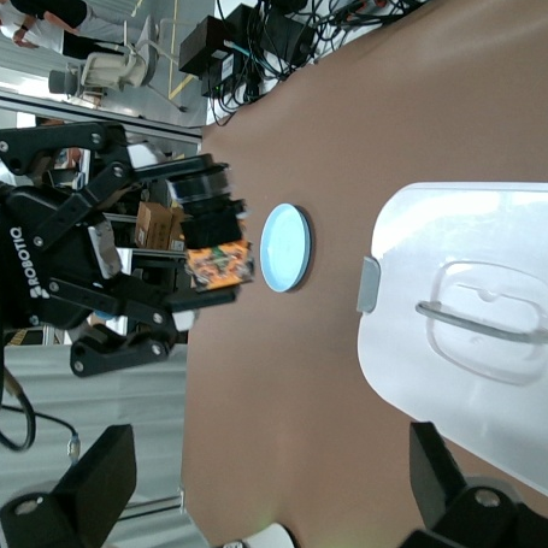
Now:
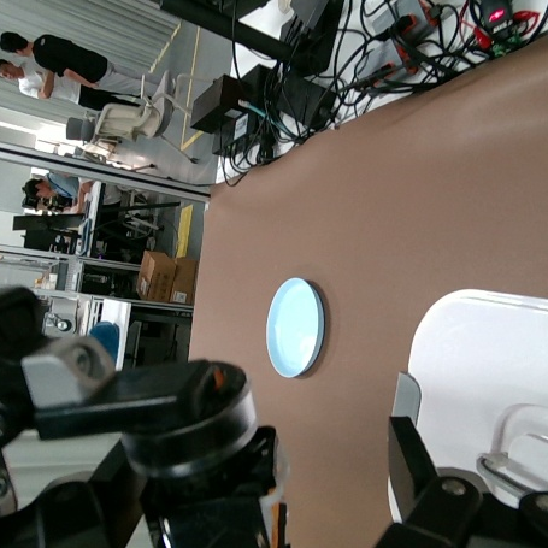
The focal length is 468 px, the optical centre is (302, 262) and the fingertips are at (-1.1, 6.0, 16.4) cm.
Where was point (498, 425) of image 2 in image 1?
[434, 282]
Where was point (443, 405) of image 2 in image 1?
[397, 274]
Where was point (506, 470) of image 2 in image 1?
[439, 312]
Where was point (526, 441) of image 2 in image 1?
[453, 289]
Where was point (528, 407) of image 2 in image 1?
[455, 264]
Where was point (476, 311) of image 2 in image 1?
[420, 198]
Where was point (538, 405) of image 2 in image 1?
[463, 261]
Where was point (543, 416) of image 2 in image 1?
[465, 269]
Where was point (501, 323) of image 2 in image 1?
[438, 204]
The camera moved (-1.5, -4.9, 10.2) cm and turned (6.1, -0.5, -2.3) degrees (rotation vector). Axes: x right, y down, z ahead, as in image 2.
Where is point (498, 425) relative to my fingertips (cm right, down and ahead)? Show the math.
In image 1: (434, 282)
Lens distortion: small
Without the rotation = (434, 282) rotated by (-6.1, 0.5, 2.3) degrees = (438, 338)
Disparity in y = 338 − 425 = -87 px
Pixels from centre = 338 − 262 = 76 px
Depth = (focal length × move down − pixels from centre × move ahead) ÷ disparity = (468 × (-4.9) − 76 × 10.2) ÷ (-87) = (-2293.2 − 775.2) ÷ (-87) = -3068.4 ÷ (-87) = 35.3 cm
Right of the camera ≈ 14.8 cm
Down from the camera ≈ 12.5 cm
Offset = (right, down, depth) − fingertips = (14.8, 12.5, 35.3) − (-1.1, 6.0, 16.4) = (15.9, 6.5, 18.9) cm
Would the fingertips close on that exact spot? no
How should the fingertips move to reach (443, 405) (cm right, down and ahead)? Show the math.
In image 1: (397, 274)
Lens distortion: small
Without the rotation = (397, 274) rotated by (-6.1, 0.5, 2.3) degrees = (401, 328)
Disparity in y = 328 − 405 = -77 px
Pixels from centre = 328 − 262 = 66 px
Depth = (focal length × move down − pixels from centre × move ahead) ÷ disparity = (468 × (-4.9) − 66 × 10.2) ÷ (-77) = (-2293.2 − 673.2) ÷ (-77) = -2966.4 ÷ (-77) = 38.5 cm
Right of the camera = (x − centre x) × depth ÷ focal length = (443 − 302) × 38.5 ÷ 468 = 11.6 cm
Down from the camera = (y − centre y) × depth ÷ focal length = (405 − 262) × 38.5 ÷ 468 = 11.8 cm
Offset = (right, down, depth) − fingertips = (11.6, 11.8, 38.5) − (-1.1, 6.0, 16.4) = (12.7, 5.8, 22.1) cm
Would the fingertips close on that exact spot? no
